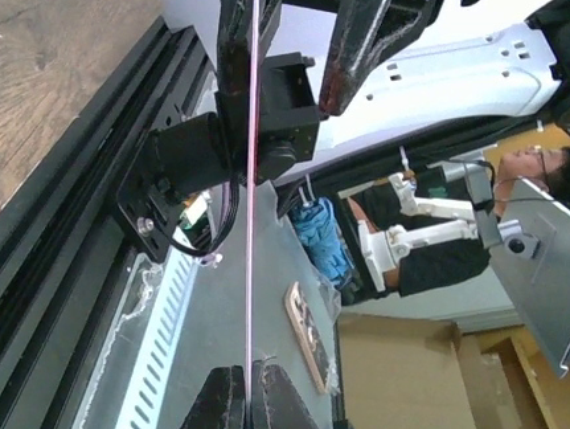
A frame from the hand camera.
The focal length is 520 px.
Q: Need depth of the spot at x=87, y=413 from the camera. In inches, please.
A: 11.2 in.
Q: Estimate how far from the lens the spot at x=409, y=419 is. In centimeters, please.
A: 307.1 cm.
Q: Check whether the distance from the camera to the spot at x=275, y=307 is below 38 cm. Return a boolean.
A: False
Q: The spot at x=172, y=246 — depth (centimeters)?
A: 43.4 cm.
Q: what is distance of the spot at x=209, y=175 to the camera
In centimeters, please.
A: 43.3 cm.
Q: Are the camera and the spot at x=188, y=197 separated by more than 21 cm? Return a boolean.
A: True
